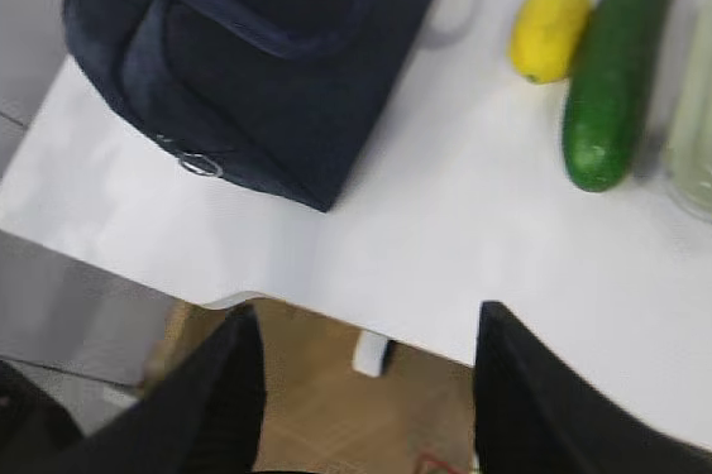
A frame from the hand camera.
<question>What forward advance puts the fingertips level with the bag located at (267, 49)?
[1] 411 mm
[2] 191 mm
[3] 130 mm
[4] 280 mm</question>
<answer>4</answer>
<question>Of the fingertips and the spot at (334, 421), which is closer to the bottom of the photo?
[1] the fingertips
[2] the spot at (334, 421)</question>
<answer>2</answer>
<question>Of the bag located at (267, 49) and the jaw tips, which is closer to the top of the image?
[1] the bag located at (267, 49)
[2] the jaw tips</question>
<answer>1</answer>
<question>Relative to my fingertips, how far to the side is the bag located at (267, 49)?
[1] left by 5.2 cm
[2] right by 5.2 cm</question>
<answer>1</answer>
